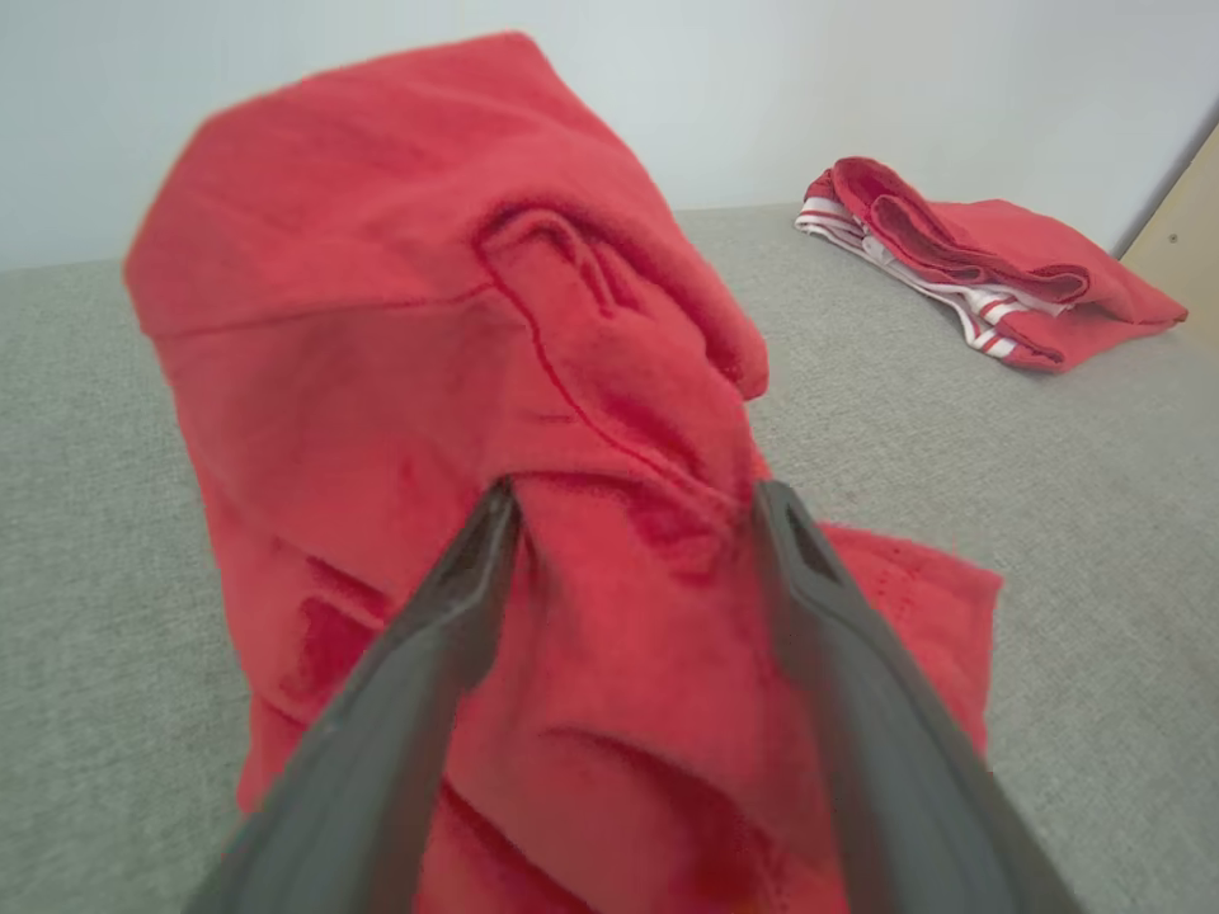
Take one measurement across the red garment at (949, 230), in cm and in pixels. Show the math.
Physical size ~ 18.2 cm
Endpoints: (848, 158), (1111, 346)
Size in pixels = sqrt((1111 - 848)**2 + (346 - 158)**2) = 323 px
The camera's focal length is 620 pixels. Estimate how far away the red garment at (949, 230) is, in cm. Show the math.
Depth = focal length * physical size / size in pixels = 620 * 18.2 / 323 = 34.9 cm
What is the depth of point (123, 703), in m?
0.12
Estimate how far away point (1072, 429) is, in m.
0.27
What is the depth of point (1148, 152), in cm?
90.5
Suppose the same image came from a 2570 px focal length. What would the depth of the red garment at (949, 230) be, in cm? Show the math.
Depth = focal length * physical size / size in pixels = 2570 * 18.2 / 323 = 144.8 cm
